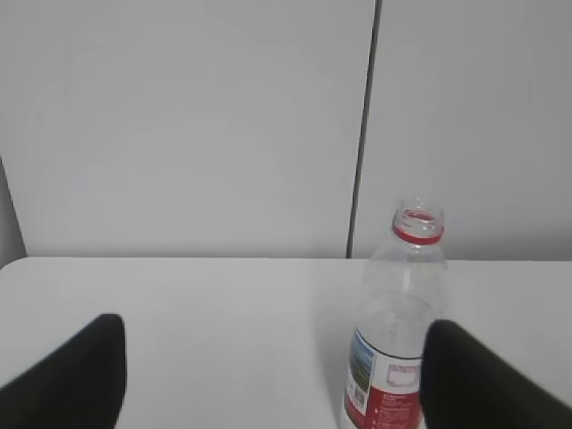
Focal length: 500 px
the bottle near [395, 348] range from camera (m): 0.321
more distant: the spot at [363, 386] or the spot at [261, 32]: spot at [261, 32]
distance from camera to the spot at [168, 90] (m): 0.536
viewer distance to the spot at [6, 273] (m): 0.572
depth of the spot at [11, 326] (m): 0.496
